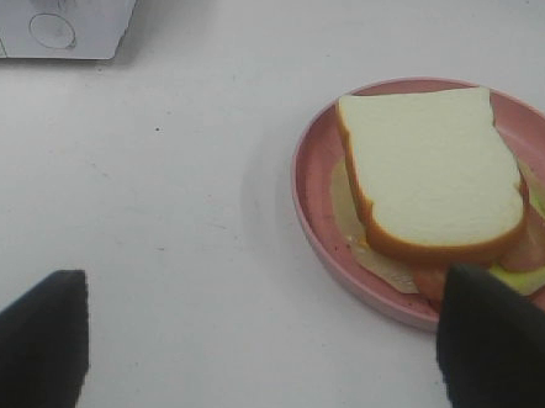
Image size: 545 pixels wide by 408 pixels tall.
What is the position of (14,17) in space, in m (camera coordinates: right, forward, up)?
(-0.208, 0.486, 0.150)

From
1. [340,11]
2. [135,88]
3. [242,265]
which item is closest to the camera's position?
[242,265]

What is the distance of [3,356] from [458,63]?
1.710ft

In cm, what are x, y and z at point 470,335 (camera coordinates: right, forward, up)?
(3.4, 10.8, -2.2)

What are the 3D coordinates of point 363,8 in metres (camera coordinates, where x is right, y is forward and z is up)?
(0.089, 0.597, 0.193)

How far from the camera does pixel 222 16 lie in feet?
1.93

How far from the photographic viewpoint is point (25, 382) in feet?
0.30

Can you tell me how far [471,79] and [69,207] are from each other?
1.140 feet

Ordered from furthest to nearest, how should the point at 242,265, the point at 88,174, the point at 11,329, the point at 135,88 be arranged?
the point at 135,88 → the point at 88,174 → the point at 242,265 → the point at 11,329

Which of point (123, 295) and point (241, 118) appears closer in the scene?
point (123, 295)

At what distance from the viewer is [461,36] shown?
22.37 inches

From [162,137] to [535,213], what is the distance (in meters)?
0.28

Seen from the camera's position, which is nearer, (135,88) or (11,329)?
(11,329)

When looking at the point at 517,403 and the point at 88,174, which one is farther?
the point at 88,174

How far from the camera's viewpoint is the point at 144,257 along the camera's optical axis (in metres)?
0.42

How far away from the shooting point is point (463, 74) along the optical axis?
53.5cm

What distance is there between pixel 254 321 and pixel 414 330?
3.85 inches

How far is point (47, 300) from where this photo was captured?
10.2cm

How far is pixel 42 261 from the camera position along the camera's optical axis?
416 millimetres

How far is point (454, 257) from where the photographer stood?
0.36 metres

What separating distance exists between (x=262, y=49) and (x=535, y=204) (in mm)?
274

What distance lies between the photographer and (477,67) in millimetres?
541

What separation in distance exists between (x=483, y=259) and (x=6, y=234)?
1.026ft
